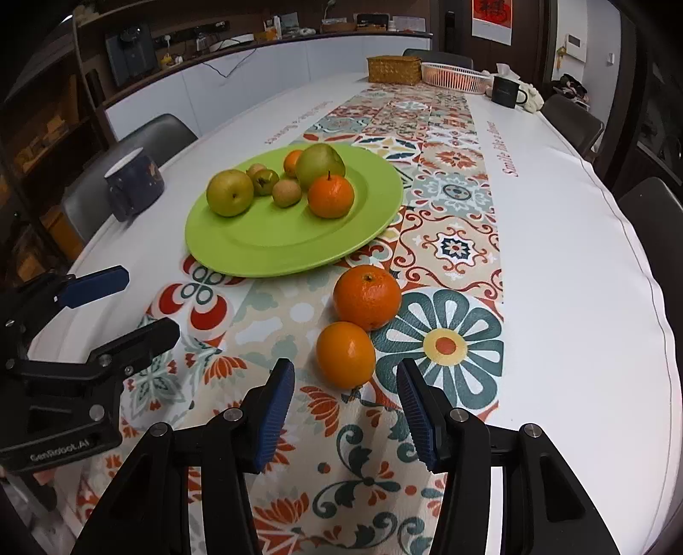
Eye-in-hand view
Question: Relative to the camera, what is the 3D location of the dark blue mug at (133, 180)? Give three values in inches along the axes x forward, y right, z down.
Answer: [10.3, -12.0, -6.5]

